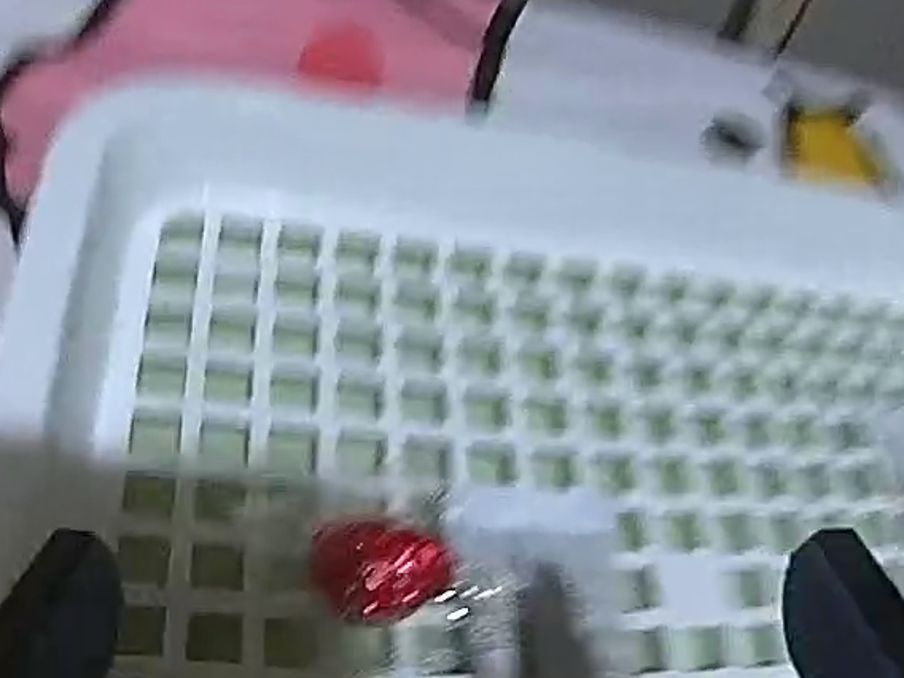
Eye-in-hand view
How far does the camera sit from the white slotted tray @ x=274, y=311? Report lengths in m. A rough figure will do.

0.24 m

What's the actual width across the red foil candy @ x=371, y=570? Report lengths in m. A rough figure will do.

0.03 m

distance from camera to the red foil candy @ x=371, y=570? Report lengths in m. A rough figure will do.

0.18 m

